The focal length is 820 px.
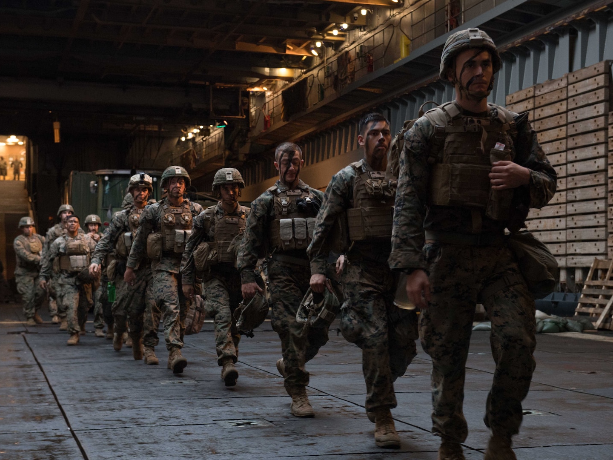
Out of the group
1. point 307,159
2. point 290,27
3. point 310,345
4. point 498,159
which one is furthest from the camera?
point 307,159

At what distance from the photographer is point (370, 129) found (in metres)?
5.59

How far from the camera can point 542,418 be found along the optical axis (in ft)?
19.7

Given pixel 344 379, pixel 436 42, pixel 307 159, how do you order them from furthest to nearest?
pixel 307 159 → pixel 436 42 → pixel 344 379

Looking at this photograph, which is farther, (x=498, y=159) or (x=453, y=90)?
(x=453, y=90)

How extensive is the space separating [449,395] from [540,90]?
1363 cm

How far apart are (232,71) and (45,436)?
25.9 m

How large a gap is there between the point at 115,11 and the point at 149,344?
1744 centimetres

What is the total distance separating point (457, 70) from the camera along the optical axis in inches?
166

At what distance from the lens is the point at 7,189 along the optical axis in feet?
176

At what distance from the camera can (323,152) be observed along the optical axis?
29626 mm

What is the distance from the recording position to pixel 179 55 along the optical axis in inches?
1168

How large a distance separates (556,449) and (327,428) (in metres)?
1.53

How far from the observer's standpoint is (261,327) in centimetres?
1714

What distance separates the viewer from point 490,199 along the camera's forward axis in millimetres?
4057

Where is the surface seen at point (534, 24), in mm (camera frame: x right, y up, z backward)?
(4751, 4281, -17197)

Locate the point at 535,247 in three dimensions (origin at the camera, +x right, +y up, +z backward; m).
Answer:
(1.17, -0.09, -4.21)

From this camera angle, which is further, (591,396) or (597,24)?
(597,24)

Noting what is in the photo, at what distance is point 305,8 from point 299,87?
4.56 metres

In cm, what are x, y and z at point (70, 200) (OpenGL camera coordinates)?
(-625, 77, -2185)

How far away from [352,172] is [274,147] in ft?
94.6

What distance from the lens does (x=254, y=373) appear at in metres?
8.90

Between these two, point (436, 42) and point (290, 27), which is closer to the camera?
point (436, 42)
